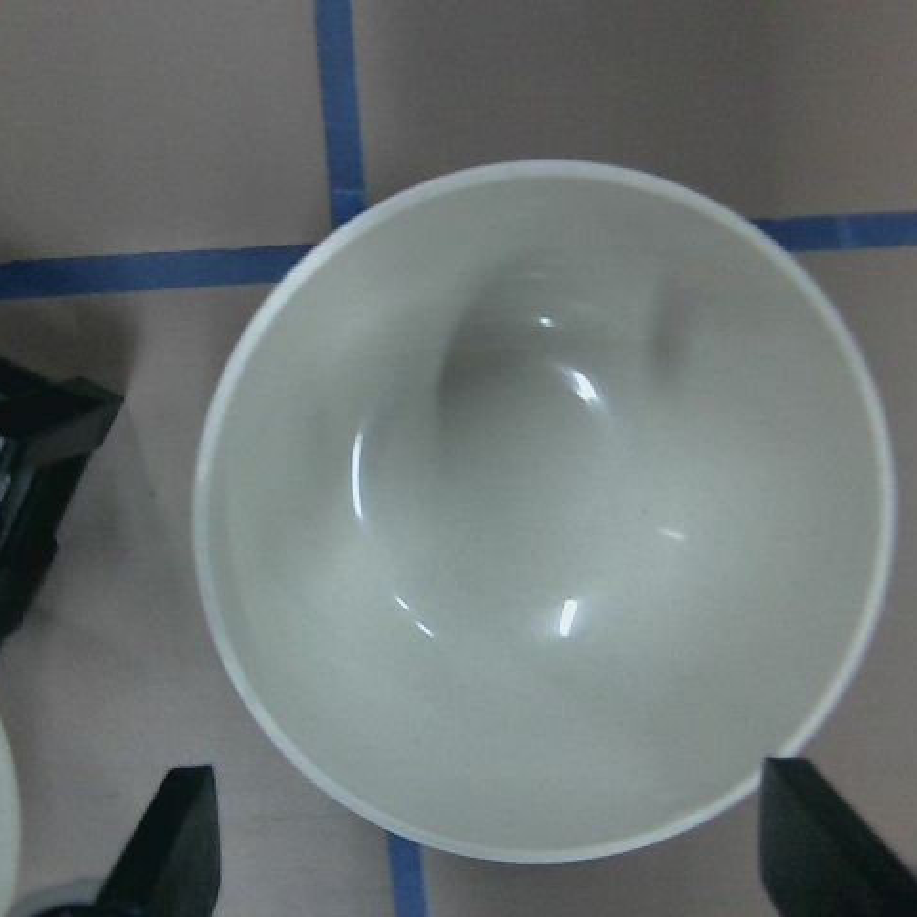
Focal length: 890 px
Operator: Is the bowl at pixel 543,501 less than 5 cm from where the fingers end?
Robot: no
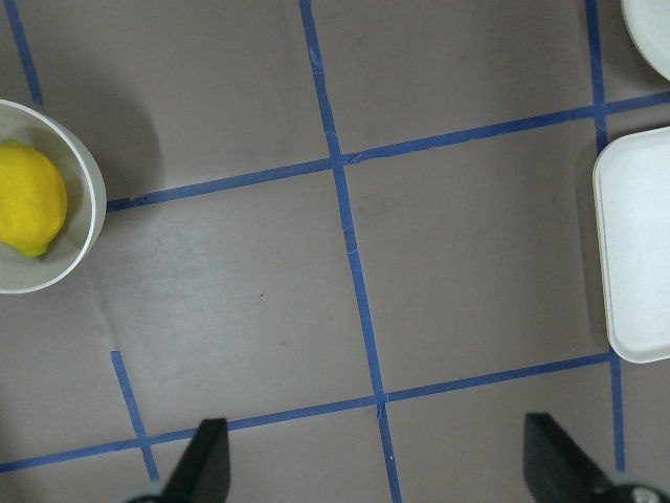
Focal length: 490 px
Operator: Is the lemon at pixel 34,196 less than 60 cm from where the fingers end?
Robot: yes
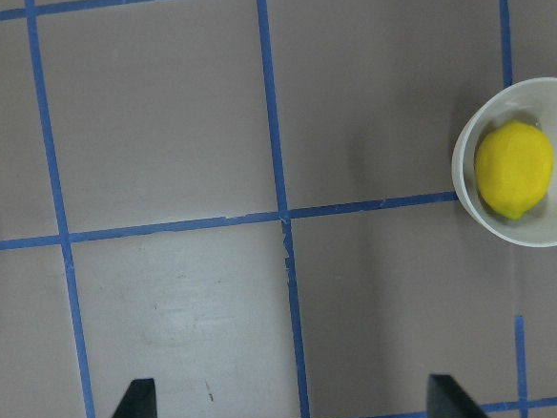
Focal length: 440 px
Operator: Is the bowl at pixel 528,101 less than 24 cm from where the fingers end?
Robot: no
